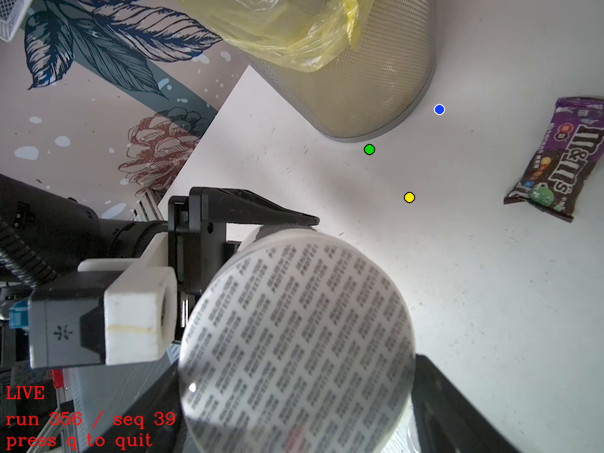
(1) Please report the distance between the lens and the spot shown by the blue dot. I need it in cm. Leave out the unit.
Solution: 35.2
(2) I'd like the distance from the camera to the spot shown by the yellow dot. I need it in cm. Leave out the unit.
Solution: 35.0
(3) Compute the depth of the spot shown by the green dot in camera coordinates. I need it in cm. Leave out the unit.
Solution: 39.4
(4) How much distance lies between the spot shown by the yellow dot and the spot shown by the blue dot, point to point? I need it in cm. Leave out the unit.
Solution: 12.2
